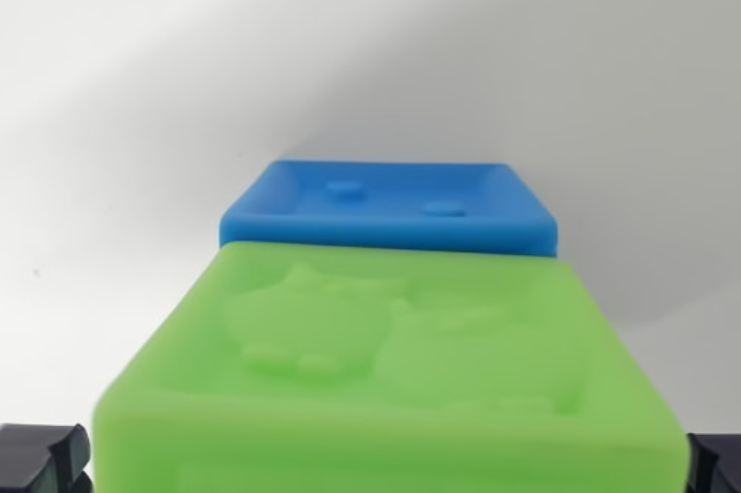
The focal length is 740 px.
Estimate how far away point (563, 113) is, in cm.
16.0
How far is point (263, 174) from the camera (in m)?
0.151
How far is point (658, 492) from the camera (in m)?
0.070
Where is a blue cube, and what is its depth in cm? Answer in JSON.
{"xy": [315, 202], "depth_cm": 12.9}
